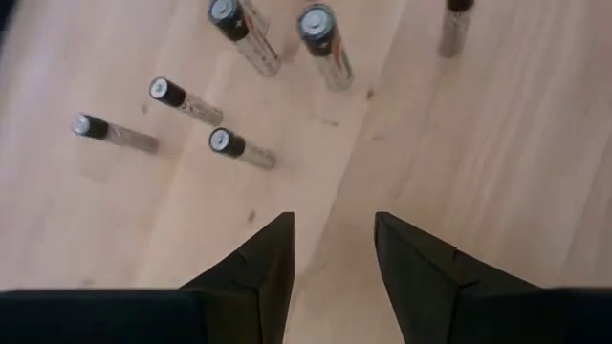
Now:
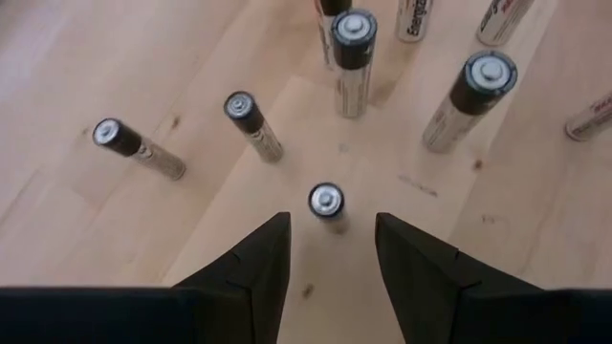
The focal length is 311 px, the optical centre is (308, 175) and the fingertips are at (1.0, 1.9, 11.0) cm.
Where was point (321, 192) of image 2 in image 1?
[216, 134]
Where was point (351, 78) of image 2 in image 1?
[244, 47]
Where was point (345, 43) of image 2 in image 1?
[218, 22]
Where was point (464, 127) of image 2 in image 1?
[331, 66]
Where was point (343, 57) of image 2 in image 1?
[229, 33]
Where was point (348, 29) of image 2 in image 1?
[218, 11]
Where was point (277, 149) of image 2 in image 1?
[216, 115]
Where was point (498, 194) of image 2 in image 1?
[386, 115]
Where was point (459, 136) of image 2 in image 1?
[337, 73]
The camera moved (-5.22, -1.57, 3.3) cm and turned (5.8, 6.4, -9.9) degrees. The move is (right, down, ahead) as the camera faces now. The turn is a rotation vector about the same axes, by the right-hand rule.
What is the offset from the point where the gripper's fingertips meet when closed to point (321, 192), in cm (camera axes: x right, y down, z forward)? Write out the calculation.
Match in image 1: (216, 134)
Lens distortion: small
Corrected for the turn = (216, 134) rotated by (-5.8, -6.4, 9.9) degrees = (184, 146)
Disparity in x = 184 - 321 = -137 px
Pixels from centre = 184 - 308 = -124 px
Depth = (focal length * move right - pixels from centre * move ahead) / disparity = (311 * (-5.22) - (-124) * 3.3) / (-137) = (-1623.42 - (-409.2)) / (-137) = -1214.22 / (-137) = 8.9 cm
Right of the camera = (x - centre x) * depth / focal length = (321 - 308) * 8.9 / 311 = 0.4 cm
Down from the camera = (y - centre y) * depth / focal length = (192 - 175) * 8.9 / 311 = 0.5 cm
Offset = (right, down, depth) - fingertips = (0.4, 0.5, 8.9) - (1.0, 1.9, 11.0) = (-0.6, -1.4, -2.1) cm
Would the fingertips close on that exact spot? no
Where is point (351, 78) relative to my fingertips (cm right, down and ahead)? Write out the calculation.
Match in image 1: (244, 47)
Lens distortion: small
Corrected for the turn = (244, 47) rotated by (-5.8, -6.4, 9.9) degrees = (230, 68)
Disparity in x = 230 - 351 = -121 px
Pixels from centre = 230 - 308 = -78 px
Depth = (focal length * move right - pixels from centre * move ahead) / disparity = (311 * (-5.22) - (-78) * 3.3) / (-121) = (-1623.42 - (-257.4)) / (-121) = -1366.02 / (-121) = 11.3 cm
Right of the camera = (x - centre x) * depth / focal length = (351 - 308) * 11.3 / 311 = 1.6 cm
Down from the camera = (y - centre y) * depth / focal length = (78 - 175) * 11.3 / 311 = -3.5 cm
Offset = (right, down, depth) - fingertips = (1.6, -3.5, 11.3) - (1.0, 1.9, 11.0) = (0.6, -5.4, 0.3) cm
Would the fingertips close on that exact spot? no
